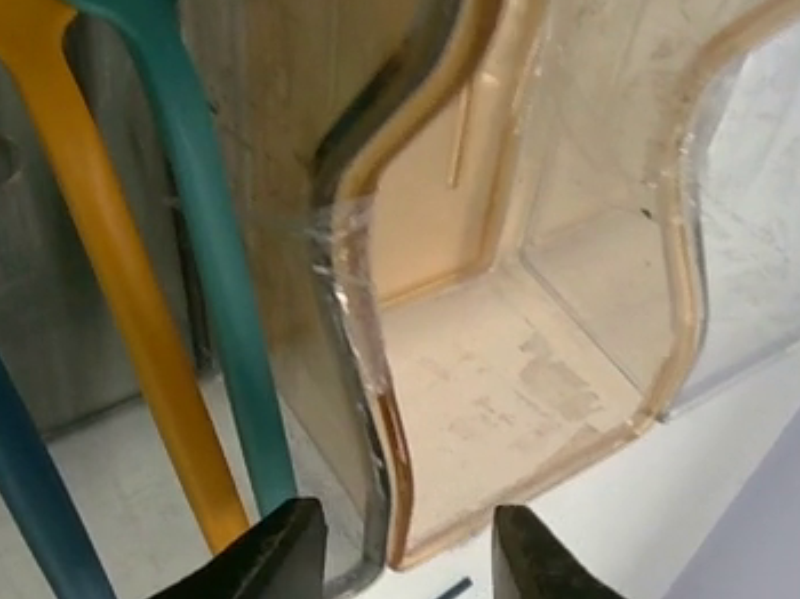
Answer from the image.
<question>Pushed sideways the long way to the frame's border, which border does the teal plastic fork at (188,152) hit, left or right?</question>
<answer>Right.</answer>
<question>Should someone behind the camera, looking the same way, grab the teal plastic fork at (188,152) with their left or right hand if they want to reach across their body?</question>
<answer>Right.</answer>
